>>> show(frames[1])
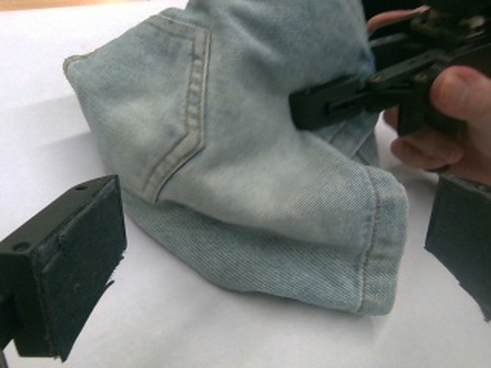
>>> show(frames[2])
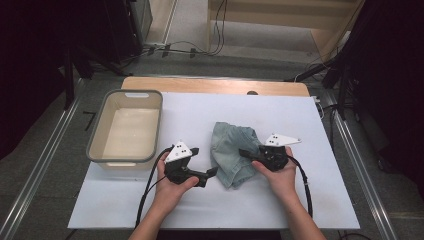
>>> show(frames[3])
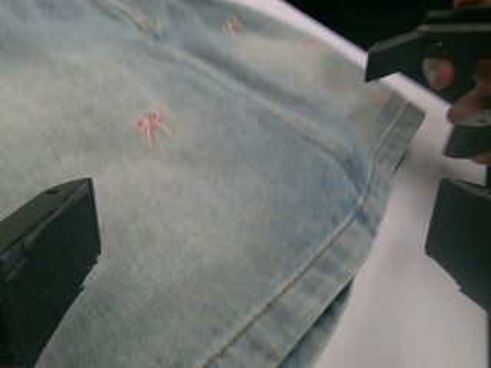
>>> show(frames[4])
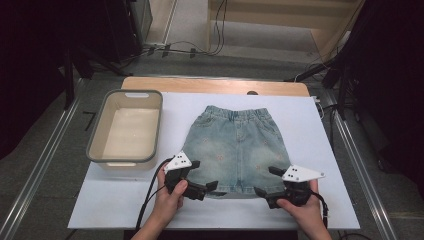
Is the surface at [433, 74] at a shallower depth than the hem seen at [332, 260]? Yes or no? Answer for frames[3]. No
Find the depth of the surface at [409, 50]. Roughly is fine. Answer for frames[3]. Around 228 millimetres.
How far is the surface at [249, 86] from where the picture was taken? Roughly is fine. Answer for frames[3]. That's 218 millimetres.
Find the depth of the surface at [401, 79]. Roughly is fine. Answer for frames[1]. 170 millimetres or so.
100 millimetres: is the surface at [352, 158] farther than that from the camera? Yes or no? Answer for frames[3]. Yes
